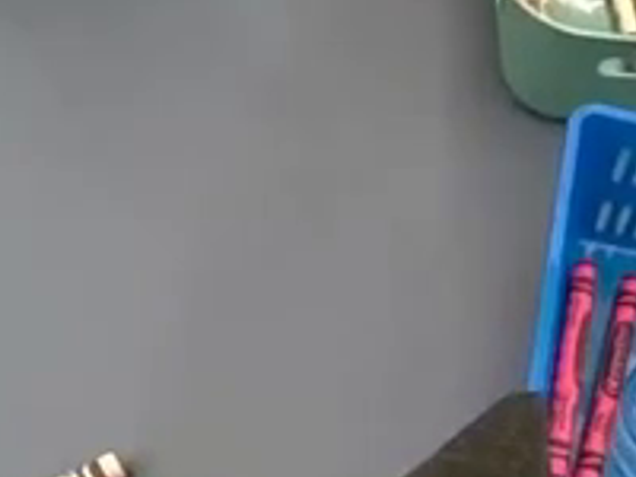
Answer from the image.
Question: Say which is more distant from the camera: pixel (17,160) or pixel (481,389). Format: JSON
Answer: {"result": "pixel (17,160)"}

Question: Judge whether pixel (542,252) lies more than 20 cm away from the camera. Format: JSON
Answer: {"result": true}

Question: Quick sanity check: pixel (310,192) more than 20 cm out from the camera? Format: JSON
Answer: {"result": true}

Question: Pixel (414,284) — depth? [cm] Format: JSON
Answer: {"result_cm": 35.3}

